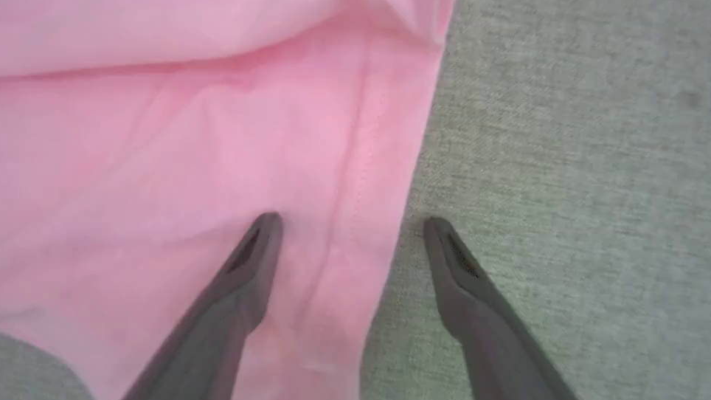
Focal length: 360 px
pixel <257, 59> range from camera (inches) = 4
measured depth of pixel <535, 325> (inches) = 4
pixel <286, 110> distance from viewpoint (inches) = 4
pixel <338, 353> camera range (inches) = 4
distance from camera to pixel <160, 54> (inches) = 4
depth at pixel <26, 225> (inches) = 4
